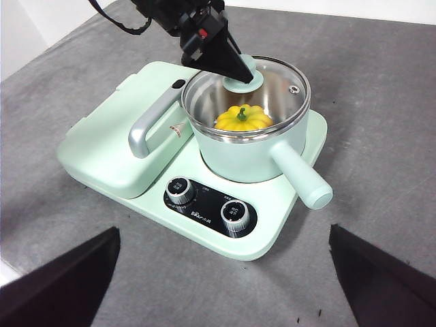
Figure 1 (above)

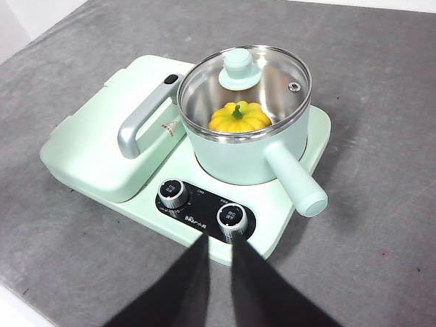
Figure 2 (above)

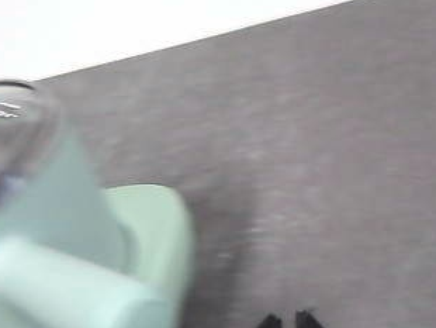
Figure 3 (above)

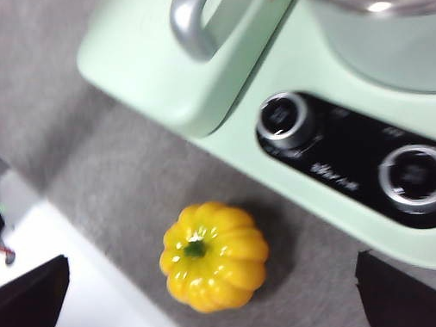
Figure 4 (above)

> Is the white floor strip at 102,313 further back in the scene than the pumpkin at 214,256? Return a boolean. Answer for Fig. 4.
true
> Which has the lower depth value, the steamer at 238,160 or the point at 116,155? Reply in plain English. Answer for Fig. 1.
I'd say the steamer at 238,160.
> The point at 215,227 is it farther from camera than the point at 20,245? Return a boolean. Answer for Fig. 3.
true
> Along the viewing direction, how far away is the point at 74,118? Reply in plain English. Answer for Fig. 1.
I'd estimate 647 mm.
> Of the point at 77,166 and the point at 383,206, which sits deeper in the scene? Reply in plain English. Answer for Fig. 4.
The point at 77,166 is the more distant one.
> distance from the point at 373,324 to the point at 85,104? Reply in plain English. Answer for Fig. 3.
Approximately 464 mm.
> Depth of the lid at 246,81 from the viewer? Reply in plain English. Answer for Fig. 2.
Roughly 350 mm.
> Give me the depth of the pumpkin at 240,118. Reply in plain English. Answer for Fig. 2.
Around 395 mm.
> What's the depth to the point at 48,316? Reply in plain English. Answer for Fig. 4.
The point at 48,316 sits about 108 mm away.
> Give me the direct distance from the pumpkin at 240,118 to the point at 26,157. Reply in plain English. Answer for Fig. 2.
Looks like 420 mm.
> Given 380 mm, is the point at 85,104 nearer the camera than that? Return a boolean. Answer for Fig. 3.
false
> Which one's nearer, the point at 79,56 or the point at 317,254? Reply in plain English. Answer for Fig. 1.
Pretty sure it's the point at 317,254.
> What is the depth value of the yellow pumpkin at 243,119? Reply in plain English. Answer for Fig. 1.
Maybe 395 mm.
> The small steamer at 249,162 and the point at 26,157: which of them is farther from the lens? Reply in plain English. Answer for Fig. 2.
The point at 26,157 is further.
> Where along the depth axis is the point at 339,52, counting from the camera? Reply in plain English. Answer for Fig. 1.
About 633 mm from the camera.
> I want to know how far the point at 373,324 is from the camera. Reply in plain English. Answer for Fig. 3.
About 321 mm.
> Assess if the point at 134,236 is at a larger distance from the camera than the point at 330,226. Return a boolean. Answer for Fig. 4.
true
